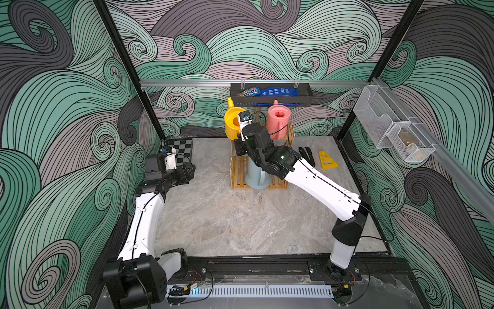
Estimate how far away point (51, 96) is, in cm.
55.0
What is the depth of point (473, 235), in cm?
55.2
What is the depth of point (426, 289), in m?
0.69
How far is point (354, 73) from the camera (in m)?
0.95
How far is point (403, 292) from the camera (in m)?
0.69
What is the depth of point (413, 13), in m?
0.73
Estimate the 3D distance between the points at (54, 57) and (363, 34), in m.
1.14
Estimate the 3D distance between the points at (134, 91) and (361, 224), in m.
1.10
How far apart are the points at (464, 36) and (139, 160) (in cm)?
137.2
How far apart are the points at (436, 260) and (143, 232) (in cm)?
96.1
